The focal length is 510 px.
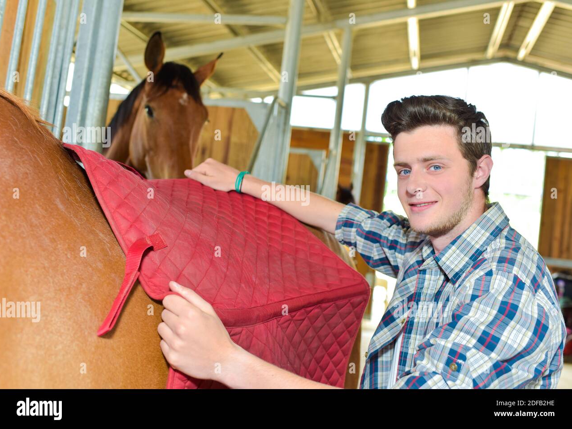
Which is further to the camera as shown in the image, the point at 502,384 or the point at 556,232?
the point at 556,232

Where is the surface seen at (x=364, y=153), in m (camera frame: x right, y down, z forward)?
(1.83, -1.43, 11.95)

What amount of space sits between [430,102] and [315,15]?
690 centimetres

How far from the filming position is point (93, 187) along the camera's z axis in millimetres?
839

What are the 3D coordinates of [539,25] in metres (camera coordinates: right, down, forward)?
(4.97, -3.70, 10.07)

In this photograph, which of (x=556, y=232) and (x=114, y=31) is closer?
(x=114, y=31)

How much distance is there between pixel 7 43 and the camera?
134 cm

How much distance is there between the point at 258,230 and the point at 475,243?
19.4 inches

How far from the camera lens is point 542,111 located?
446 inches

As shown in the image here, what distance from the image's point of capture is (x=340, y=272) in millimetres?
1283

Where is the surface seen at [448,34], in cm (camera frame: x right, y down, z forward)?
(332, -366, 1048)

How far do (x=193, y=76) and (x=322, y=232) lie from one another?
7.15 ft

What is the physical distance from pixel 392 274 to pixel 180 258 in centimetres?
96

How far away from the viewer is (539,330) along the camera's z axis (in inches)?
37.0

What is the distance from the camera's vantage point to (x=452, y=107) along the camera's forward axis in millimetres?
1225

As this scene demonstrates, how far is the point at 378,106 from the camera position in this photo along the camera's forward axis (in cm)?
1226

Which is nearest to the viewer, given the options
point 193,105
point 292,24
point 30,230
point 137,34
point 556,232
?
point 30,230

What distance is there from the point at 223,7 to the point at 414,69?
6419 millimetres

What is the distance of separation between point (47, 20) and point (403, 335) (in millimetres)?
1274

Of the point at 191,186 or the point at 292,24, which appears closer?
the point at 191,186

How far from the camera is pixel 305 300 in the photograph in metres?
1.08

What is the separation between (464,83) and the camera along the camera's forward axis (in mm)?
11918

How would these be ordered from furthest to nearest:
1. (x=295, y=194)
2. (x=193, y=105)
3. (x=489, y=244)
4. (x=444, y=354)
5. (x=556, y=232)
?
(x=556, y=232)
(x=193, y=105)
(x=295, y=194)
(x=489, y=244)
(x=444, y=354)
